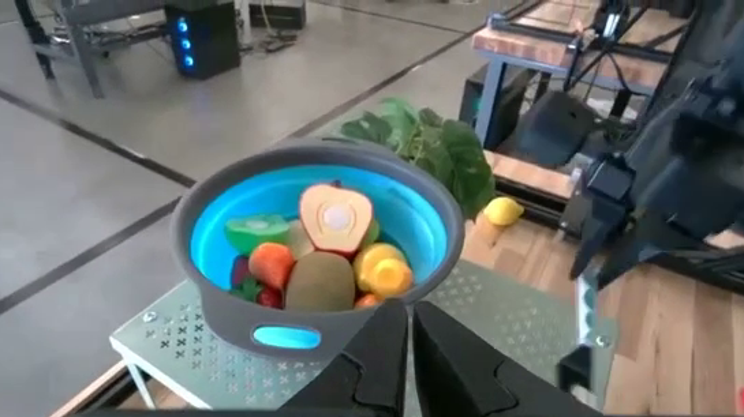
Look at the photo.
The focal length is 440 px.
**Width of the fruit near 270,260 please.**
0.029 metres

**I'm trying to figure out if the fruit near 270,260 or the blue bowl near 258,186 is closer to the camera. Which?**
The fruit

